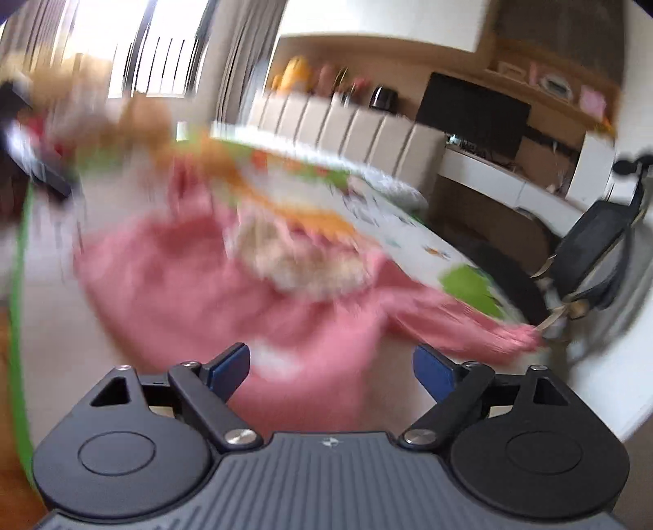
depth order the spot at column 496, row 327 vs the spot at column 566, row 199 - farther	spot at column 566, row 199
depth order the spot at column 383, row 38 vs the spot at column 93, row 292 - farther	spot at column 383, row 38
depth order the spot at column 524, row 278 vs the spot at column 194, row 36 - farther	spot at column 194, row 36
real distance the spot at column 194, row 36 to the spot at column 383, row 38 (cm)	194
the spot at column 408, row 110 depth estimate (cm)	194
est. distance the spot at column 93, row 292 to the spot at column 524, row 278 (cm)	128
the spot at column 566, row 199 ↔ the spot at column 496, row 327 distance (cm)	141
